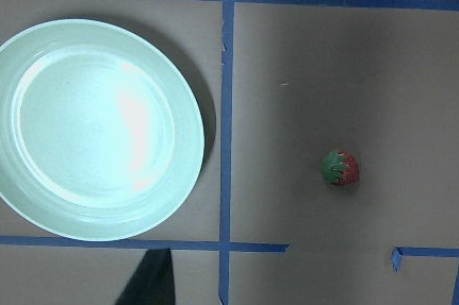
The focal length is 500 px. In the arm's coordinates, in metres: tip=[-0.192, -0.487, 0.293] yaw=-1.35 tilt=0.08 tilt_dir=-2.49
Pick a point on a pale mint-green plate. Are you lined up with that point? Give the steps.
Pale mint-green plate: at (86, 125)
Where the gripper would land: (294, 92)
Error right in the image ≈ -0.184 m
Error up in the image ≈ -0.025 m
Image right, in the arm's axes = (cos(yaw), sin(yaw)) = (cos(-1.35), sin(-1.35)) = (0.219, -0.976)
Image up, in the arm's axes = (-sin(yaw), cos(yaw)) = (0.976, 0.219)
Move = error right × image right + error up × image up = -0.184 × (0.219, -0.976) + (-0.025) × (0.976, 0.219) = (-0.065, 0.174) m
Target = tip + move = (-0.192, -0.487) + (-0.065, 0.174) = (-0.257, -0.313) m
Distance to move = √((-0.065)² + 0.174²) = 0.186 m
Lined up (within 0.02 m)? 0.186 ≥ 0.02, so no
